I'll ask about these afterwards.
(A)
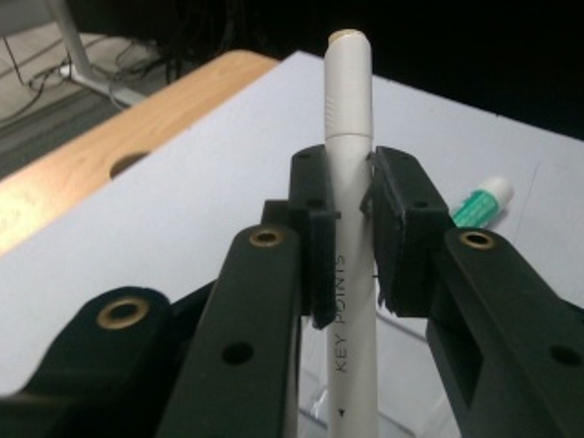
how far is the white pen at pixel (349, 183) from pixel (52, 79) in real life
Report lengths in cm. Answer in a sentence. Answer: The direct distance between pixel (52, 79) and the white pen at pixel (349, 183) works out to 204.0 centimeters.
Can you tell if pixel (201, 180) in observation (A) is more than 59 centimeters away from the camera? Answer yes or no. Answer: No.
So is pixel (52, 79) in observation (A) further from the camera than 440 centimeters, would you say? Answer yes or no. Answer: No.
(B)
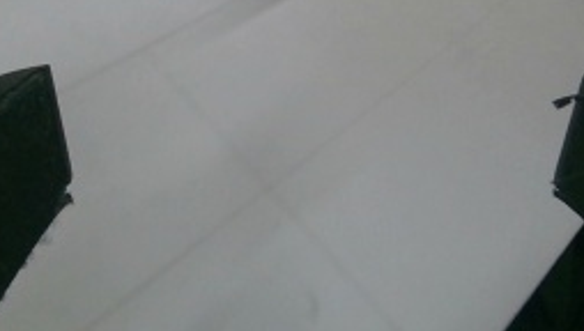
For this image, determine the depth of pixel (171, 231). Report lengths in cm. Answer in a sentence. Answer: The camera depth at pixel (171, 231) is 20.0 centimeters.
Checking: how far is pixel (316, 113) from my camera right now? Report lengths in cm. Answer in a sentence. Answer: Measured from the camera, pixel (316, 113) is 23.9 centimeters away.
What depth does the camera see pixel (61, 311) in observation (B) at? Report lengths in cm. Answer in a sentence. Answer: Pixel (61, 311) in observation (B) lies at roughly 17.9 centimeters from the camera.
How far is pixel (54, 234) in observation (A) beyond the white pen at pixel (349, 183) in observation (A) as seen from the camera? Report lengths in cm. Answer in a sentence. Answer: With the white pen at pixel (349, 183) in observation (A) set to zero depth, pixel (54, 234) in observation (A) sits at 19.3 centimeters.
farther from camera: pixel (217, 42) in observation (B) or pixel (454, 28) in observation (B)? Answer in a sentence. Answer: Of pixel (217, 42) in observation (B) and pixel (454, 28) in observation (B), the one sitting further away is pixel (454, 28) in observation (B).
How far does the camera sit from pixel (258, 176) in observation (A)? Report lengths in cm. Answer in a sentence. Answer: Pixel (258, 176) in observation (A) has a depth from the camera of 33.7 centimeters.
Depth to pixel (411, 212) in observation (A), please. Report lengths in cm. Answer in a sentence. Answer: Seen from the camera, pixel (411, 212) in observation (A) lies at a depth of 8.2 centimeters.
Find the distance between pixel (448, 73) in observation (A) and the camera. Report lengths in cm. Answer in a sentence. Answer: The distance between the lens and pixel (448, 73) in observation (A) is 86.2 centimeters.
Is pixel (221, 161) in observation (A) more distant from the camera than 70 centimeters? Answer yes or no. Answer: No.
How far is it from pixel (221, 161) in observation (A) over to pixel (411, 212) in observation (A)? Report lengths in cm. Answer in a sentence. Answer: A string stretched from pixel (221, 161) in observation (A) to pixel (411, 212) in observation (A) would measure 28.7 centimeters.
